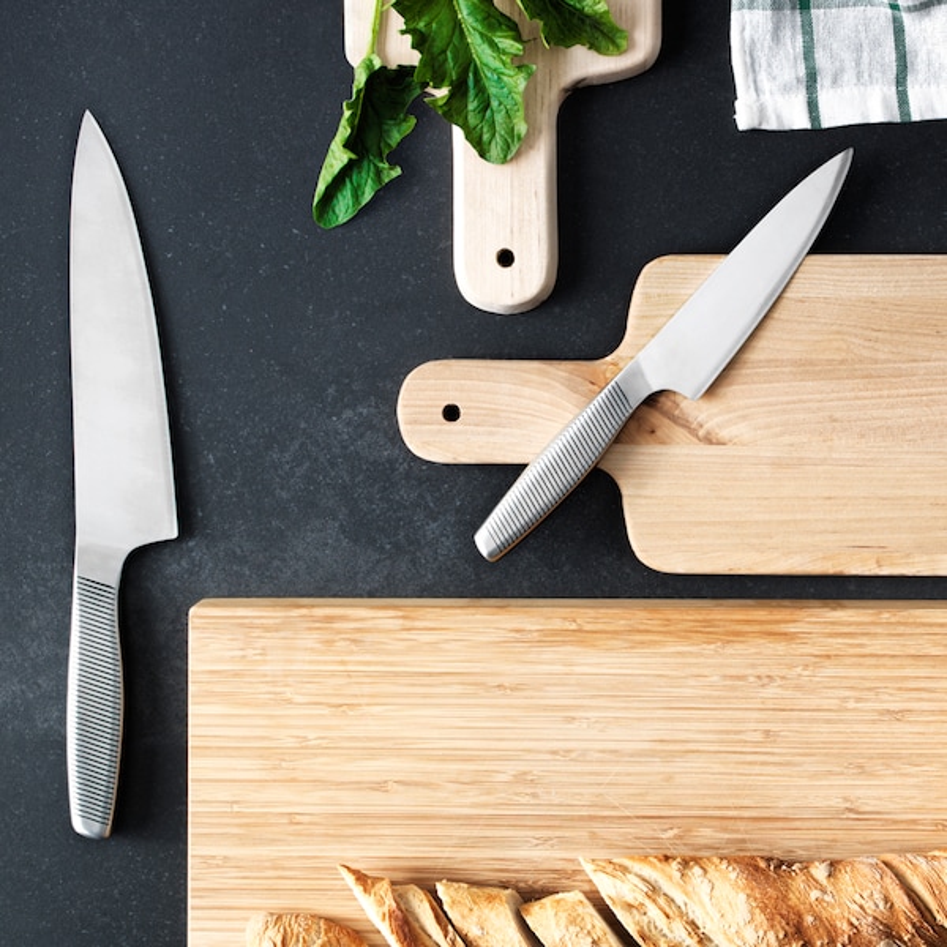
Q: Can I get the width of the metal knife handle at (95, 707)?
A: 2.5 cm
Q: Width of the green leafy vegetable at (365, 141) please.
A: 3.4 cm
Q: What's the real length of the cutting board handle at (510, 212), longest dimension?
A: 11.2 cm
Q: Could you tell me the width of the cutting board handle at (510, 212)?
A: 4.8 cm
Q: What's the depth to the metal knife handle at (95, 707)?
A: 78.5 cm
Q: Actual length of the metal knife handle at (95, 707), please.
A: 12.0 cm
